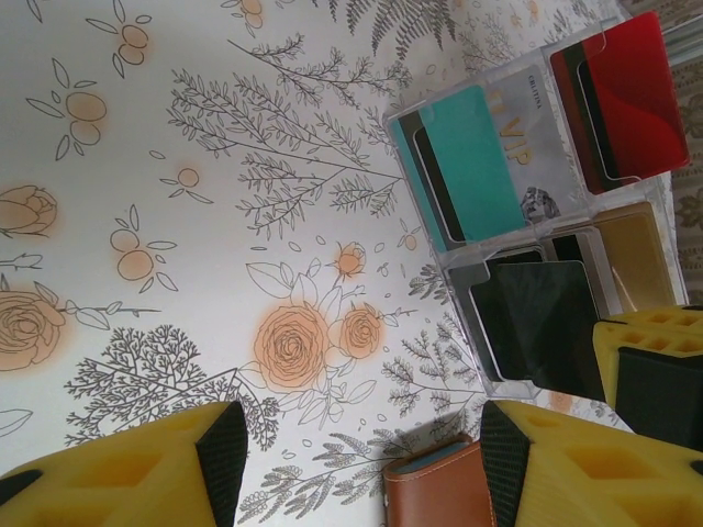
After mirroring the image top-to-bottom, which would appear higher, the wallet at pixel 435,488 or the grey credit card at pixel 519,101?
the wallet
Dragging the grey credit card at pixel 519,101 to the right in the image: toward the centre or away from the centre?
away from the centre
